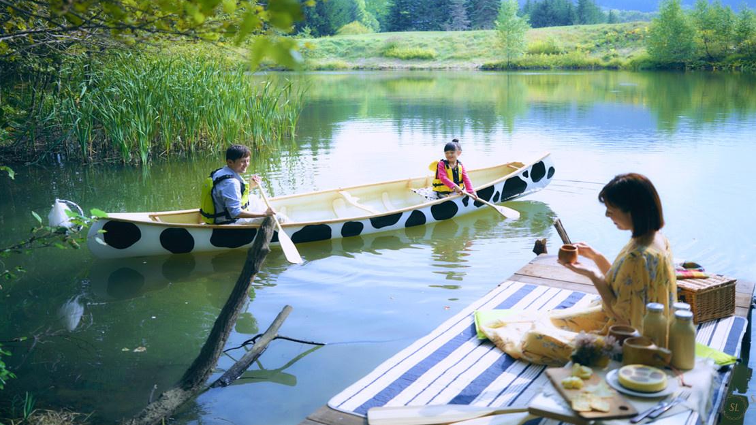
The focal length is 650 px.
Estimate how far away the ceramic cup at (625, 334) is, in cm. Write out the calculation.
Endpoints: (607, 335), (640, 335)
True size ≈ 13.6 cm
Size in the image = 640 − 607 = 33 px
Distance from the camera = focal length × true size ÷ size in the image = 650 × 13.6 ÷ 33 = 267.9 cm
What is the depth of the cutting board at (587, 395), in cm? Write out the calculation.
Endpoints: (546, 371), (637, 413)
True size ≈ 37.7 cm
Size in the image = √((637 − 546)² + (413 − 371)²) = 100 px
Distance from the camera = focal length × true size ÷ size in the image = 650 × 37.7 ÷ 100 = 245.1 cm
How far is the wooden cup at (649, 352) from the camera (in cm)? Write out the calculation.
Endpoints: (622, 349), (670, 353)
True size ≈ 19.3 cm
Size in the image = √((670 − 622)² + (353 − 349)²) = 48 px
Distance from the camera = focal length × true size ÷ size in the image = 650 × 19.3 ÷ 48 = 261.4 cm
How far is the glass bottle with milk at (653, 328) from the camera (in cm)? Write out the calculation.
Endpoints: (657, 302), (656, 345)
True size ≈ 17.3 cm
Size in the image = √((657 − 656)² + (345 − 302)²) = 43 px
Distance from the camera = focal length × true size ÷ size in the image = 650 × 17.3 ÷ 43 = 261.5 cm
